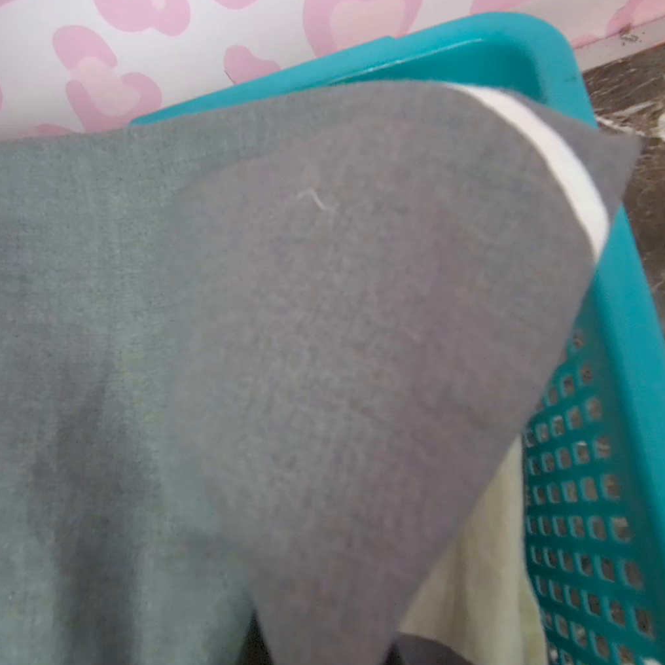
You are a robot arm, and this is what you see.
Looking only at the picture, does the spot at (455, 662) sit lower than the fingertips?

Yes.

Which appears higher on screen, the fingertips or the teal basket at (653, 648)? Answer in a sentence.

The fingertips are higher in the photo.

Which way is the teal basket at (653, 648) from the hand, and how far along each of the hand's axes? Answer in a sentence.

Using the gripper's own axes, the move from the fingertips to the teal basket is 8.7 cm right, 2.9 cm down and 0.3 cm forward.

